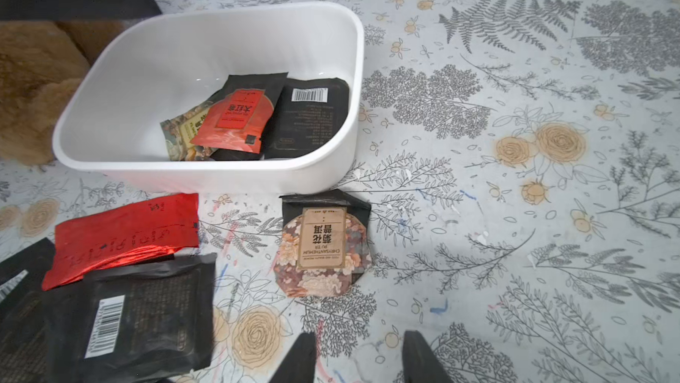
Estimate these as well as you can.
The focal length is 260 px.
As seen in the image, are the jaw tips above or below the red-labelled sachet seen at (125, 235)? The jaw tips appear below the red-labelled sachet seen at (125, 235) in the image.
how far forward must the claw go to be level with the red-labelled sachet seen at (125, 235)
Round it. 10 centimeters from the fingertips.
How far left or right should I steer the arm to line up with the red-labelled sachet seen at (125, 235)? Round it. Looks like 19 centimeters to the left.
